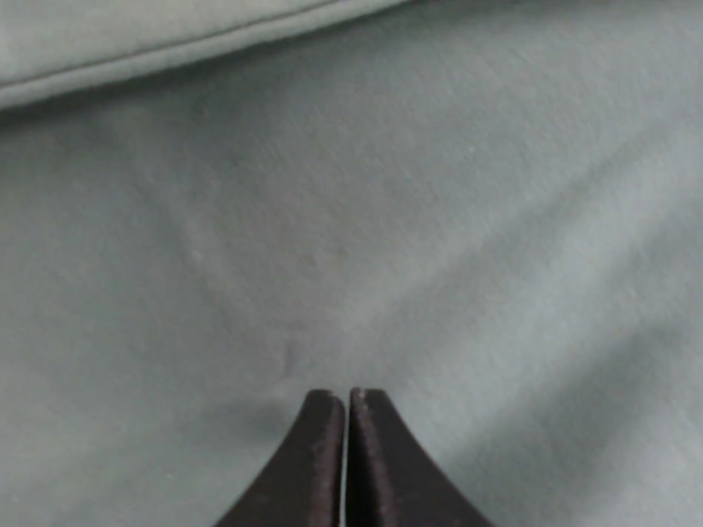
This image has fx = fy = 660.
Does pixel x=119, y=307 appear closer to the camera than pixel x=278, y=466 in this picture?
nope
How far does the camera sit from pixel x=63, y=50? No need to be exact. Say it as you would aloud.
one hundred nineteen millimetres
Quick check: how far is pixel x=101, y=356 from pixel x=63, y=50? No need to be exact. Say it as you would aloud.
fifty-seven millimetres
